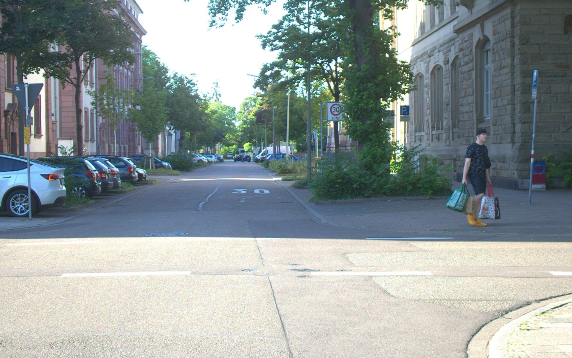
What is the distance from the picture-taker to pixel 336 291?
37.1 ft

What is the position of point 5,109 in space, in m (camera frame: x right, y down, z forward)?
(-13.06, -3.07, 47.81)

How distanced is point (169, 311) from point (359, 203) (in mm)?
19884

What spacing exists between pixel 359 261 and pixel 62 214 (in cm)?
1407

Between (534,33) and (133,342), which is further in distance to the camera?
(534,33)

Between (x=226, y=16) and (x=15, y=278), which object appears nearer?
(x=15, y=278)

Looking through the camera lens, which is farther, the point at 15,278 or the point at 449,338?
the point at 15,278

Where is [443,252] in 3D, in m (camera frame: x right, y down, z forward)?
(2.39, 1.14, 15.28)

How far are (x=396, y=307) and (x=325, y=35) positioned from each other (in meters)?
31.1

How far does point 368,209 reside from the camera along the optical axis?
86.3 feet

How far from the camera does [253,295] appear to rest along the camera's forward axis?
10862mm

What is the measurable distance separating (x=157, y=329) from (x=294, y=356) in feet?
5.22

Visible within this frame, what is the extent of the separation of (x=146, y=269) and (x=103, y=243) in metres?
4.26

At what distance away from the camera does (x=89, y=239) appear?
17880 millimetres

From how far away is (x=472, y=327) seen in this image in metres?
9.19

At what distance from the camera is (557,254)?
14.9 m

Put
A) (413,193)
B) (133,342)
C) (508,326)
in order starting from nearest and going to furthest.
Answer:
(133,342) → (508,326) → (413,193)

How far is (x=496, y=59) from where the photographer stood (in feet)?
121

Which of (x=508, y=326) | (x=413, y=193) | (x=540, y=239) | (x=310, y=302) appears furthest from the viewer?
(x=413, y=193)

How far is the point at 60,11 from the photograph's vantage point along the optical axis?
108ft

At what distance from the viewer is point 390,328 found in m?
8.87

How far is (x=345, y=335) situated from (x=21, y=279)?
529cm

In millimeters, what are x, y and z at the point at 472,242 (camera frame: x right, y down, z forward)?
(3173, 1129, 17225)
